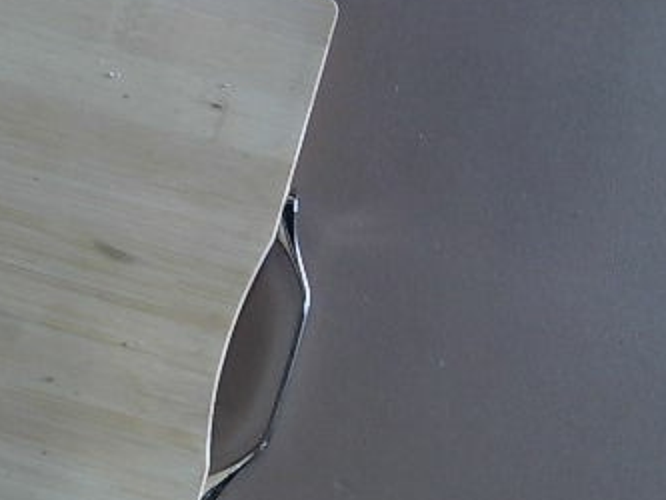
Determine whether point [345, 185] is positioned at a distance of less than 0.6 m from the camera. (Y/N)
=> Y
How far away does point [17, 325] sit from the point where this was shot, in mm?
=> 297 mm
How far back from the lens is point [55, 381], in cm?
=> 30.0 cm
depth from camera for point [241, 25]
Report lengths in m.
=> 0.302 m
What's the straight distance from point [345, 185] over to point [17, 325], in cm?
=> 12.0 cm
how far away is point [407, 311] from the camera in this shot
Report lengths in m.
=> 0.326 m
